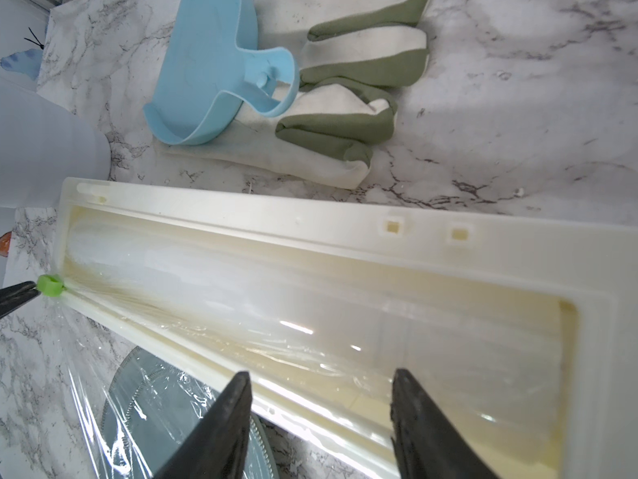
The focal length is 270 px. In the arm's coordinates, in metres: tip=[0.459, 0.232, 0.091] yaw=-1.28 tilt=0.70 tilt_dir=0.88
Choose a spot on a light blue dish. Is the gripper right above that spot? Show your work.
Light blue dish: at (219, 75)
Going straight down, the gripper lands at: (374, 333)
Offset right in the image ≈ -0.129 m
Offset up in the image ≈ 0.192 m
Image right, in the arm's axes = (cos(yaw), sin(yaw)) = (cos(-1.28), sin(-1.28)) = (0.287, -0.958)
Image up, in the arm's axes = (-sin(yaw), cos(yaw)) = (0.958, 0.287)
Move = offset right · image right + offset up · image up = -0.129 · (0.287, -0.958) + 0.192 · (0.958, 0.287) = (0.147, 0.179) m
Goal = tip + move = (0.459, 0.232) + (0.147, 0.179) = (0.606, 0.411) m
Length of the move = √(0.147² + 0.179²) = 0.232 m
Lined up (within 0.02 m)? 0.232 ≥ 0.02, so no
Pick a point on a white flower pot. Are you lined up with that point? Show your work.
White flower pot: at (16, 142)
Going straight down, the gripper lands at: (374, 333)
Offset right in the image ≈ -0.311 m
Offset up in the image ≈ 0.142 m
Image right, in the arm's axes = (cos(yaw), sin(yaw)) = (cos(-1.28), sin(-1.28)) = (0.287, -0.958)
Image up, in the arm's axes = (-sin(yaw), cos(yaw)) = (0.958, 0.287)
Move = offset right · image right + offset up · image up = -0.311 · (0.287, -0.958) + 0.142 · (0.958, 0.287) = (0.047, 0.339) m
Goal = tip + move = (0.459, 0.232) + (0.047, 0.339) = (0.506, 0.571) m
Length of the move = √(0.047² + 0.339²) = 0.342 m
Lined up (within 0.02 m)? 0.342 ≥ 0.02, so no
